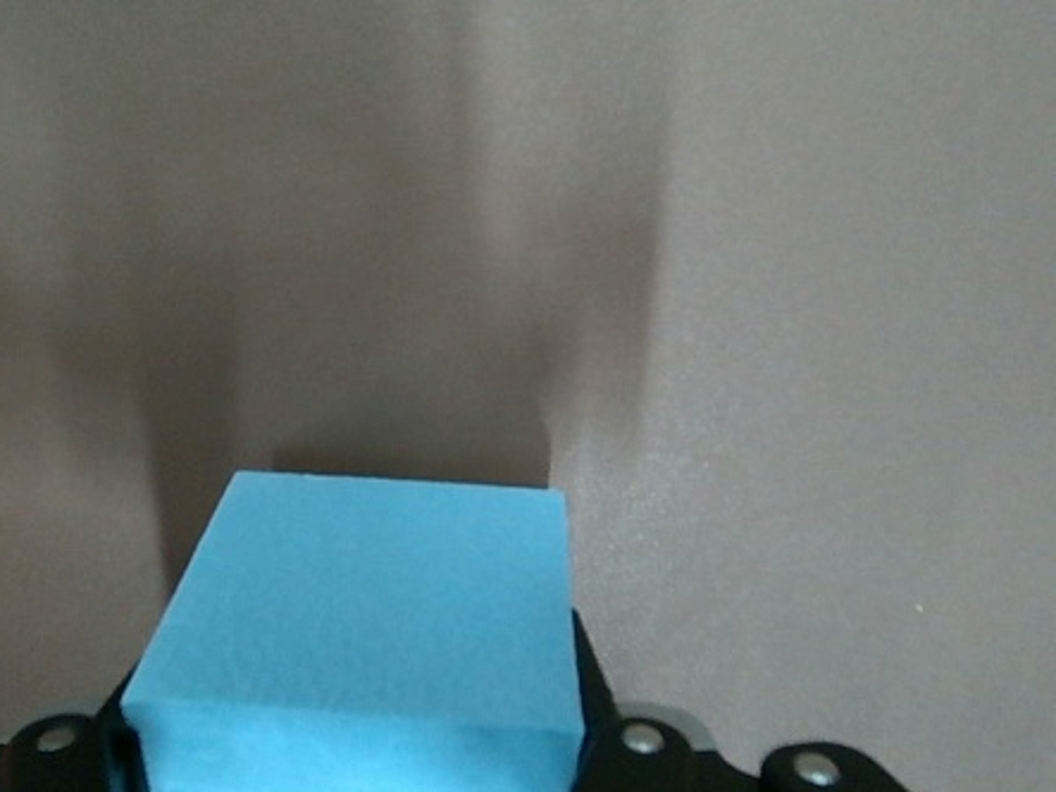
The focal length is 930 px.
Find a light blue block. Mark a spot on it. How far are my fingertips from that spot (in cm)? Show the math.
Where the fingertips would meet: pixel (376, 686), depth ≈ 16.4 cm
Light blue block: pixel (356, 690), depth ≈ 11.4 cm
Ahead = object depth - fingertip depth = 11.4 - 16.4 = -5.0 cm
Right of the fingertips ≈ 0.1 cm
Down from the fingertips ≈ -1.8 cm
Straight-line distance = √(ahead² + right² + down²) = √((-5.0)² + 0.1² + (-1.8)²) = 5.3 cm
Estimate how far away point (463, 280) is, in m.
0.16
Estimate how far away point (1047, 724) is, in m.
0.19
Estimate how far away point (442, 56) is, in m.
0.15
